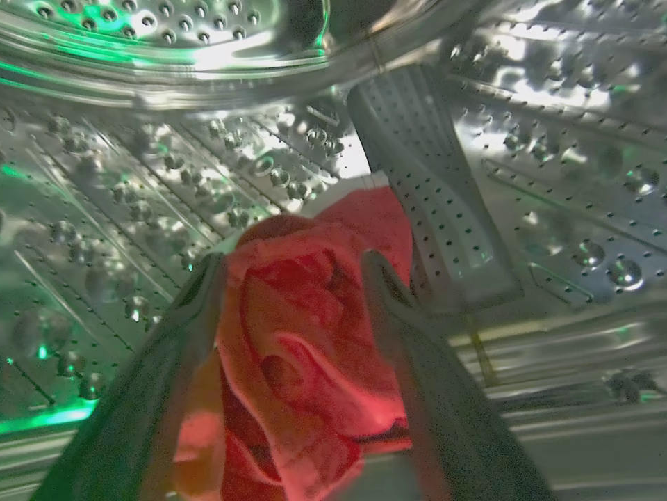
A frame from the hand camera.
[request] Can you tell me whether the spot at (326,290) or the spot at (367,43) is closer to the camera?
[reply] Looking at the spot at (326,290) and the spot at (367,43), what sits nearer the lens is the spot at (326,290).
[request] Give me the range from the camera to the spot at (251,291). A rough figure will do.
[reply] From where the picture was taken, the spot at (251,291) is about 11 centimeters away.
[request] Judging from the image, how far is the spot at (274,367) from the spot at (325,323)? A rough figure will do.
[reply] The straight-line distance between the spot at (274,367) and the spot at (325,323) is 2 centimeters.
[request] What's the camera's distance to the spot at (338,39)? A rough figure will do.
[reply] From where the picture was taken, the spot at (338,39) is about 26 centimeters away.
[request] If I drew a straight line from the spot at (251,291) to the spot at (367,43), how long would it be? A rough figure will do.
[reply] In the real scene, the spot at (251,291) and the spot at (367,43) are separated by 24 centimeters, point to point.
